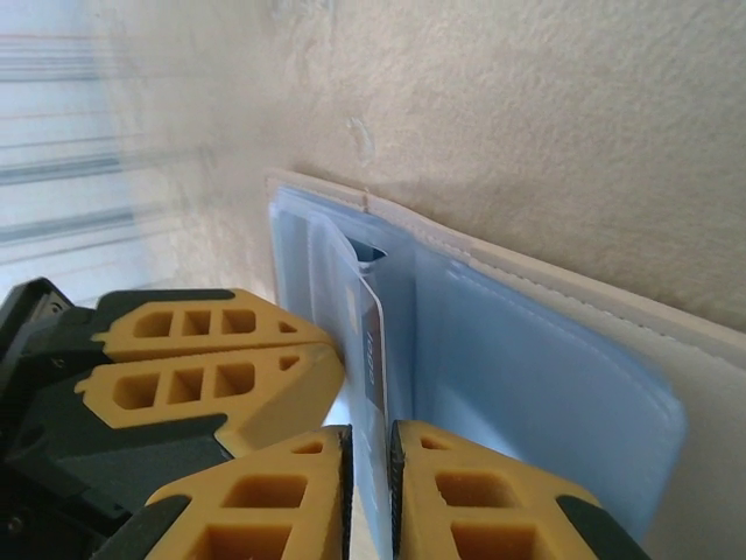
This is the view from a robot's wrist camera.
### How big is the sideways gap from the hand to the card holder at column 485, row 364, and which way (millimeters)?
25 mm to the right.

